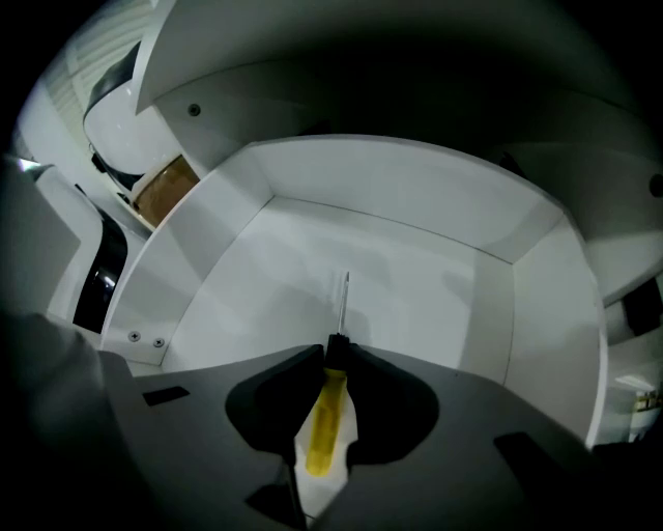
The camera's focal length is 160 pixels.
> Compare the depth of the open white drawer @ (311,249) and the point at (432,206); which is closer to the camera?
the point at (432,206)
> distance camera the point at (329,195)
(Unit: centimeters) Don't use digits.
seventeen centimetres
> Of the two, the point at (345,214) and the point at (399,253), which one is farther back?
the point at (345,214)
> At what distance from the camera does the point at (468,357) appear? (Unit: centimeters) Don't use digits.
nine centimetres
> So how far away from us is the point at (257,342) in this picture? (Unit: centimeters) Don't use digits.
thirteen centimetres
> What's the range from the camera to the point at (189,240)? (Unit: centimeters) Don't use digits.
thirteen centimetres
